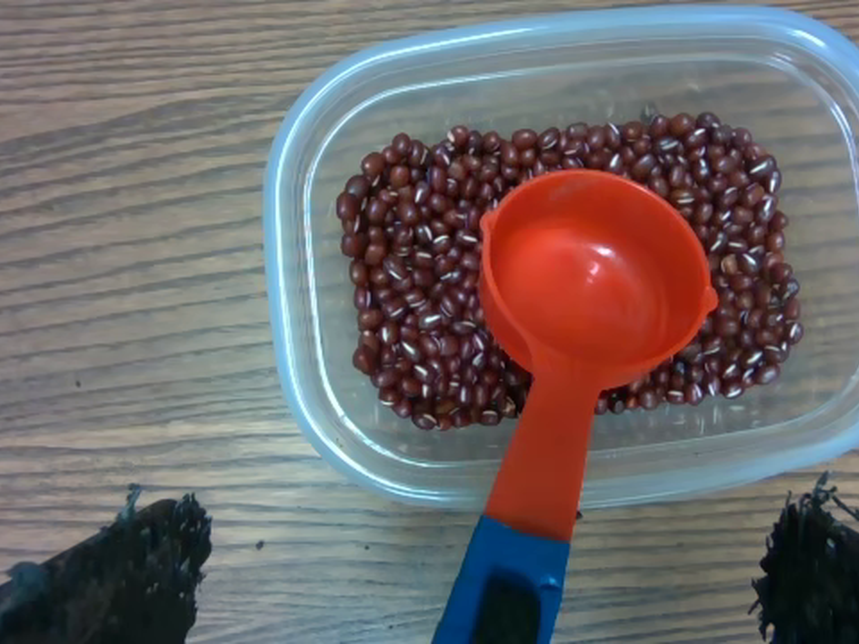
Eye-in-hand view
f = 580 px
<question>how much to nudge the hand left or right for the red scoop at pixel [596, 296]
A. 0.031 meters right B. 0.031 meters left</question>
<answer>A</answer>
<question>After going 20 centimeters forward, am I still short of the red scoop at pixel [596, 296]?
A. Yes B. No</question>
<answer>B</answer>
